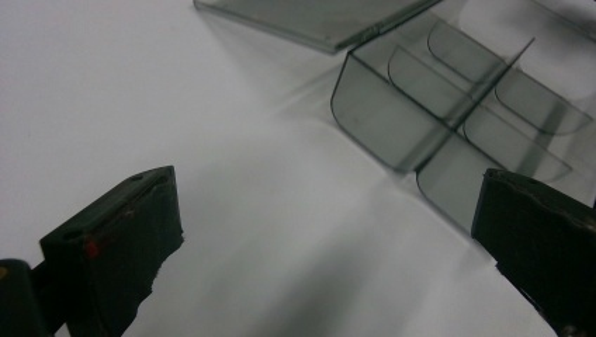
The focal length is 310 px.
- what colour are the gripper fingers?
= They're black or very dark.
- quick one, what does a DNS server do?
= It translates domain names into IP addresses.
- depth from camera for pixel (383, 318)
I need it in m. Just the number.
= 0.125
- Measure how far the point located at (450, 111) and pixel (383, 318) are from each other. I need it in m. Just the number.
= 0.142
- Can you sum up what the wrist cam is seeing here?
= Two dark gripper fingers are over a pale surface, with a clear, smoky-tinted divided plastic item at the upper right and a flat translucent piece beside it.
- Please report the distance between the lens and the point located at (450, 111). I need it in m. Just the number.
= 0.201
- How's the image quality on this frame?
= It's fairly dim, grainy and a bit soft.
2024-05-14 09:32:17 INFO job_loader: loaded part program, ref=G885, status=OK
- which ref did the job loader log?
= G885
